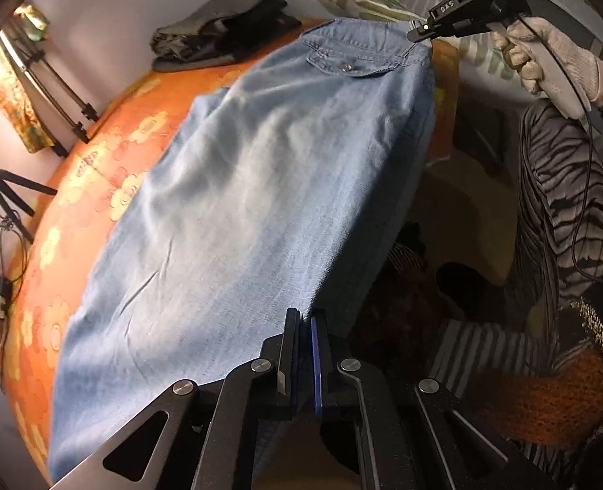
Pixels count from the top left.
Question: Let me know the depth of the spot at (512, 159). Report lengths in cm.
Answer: The spot at (512, 159) sits about 56.8cm away.

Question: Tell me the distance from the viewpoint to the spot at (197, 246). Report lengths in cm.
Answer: 17.8cm.

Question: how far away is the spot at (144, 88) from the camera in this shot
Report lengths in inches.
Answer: Depth: 13.8in.

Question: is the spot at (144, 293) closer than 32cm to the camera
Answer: yes

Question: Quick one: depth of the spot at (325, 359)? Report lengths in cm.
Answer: About 8.0cm from the camera.

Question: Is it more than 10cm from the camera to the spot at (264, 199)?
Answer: yes

